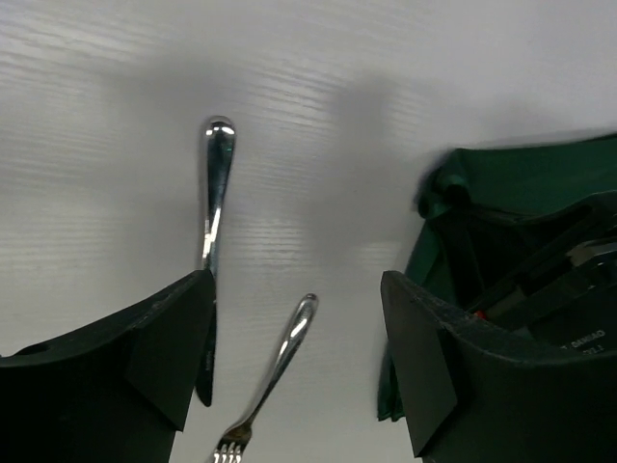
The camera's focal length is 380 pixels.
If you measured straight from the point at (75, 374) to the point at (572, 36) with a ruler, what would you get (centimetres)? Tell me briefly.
Measured point to point, the point at (75, 374) and the point at (572, 36) are 34.2 centimetres apart.
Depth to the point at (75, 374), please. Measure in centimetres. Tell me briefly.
From the lens, the point at (75, 374) is about 7.1 centimetres away.
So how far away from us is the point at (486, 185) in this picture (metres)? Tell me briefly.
The estimated depth of the point at (486, 185) from the camera is 0.274 metres.
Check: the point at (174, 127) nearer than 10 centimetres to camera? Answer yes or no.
No
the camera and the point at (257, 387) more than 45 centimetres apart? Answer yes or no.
No
